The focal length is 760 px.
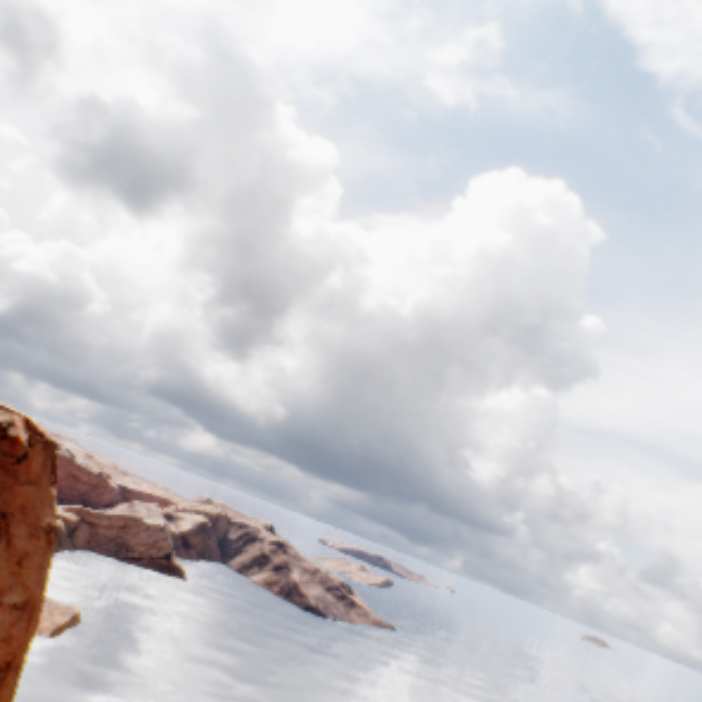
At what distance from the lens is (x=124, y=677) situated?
65.7m

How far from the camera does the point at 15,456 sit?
49864mm

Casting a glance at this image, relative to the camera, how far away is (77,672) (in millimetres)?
62623

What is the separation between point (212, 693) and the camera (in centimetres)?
7013

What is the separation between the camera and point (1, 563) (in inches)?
1894

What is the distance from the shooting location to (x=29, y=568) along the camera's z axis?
50438mm

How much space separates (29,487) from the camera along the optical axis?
51.8m

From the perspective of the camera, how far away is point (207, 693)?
69645mm

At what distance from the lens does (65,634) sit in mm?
71569
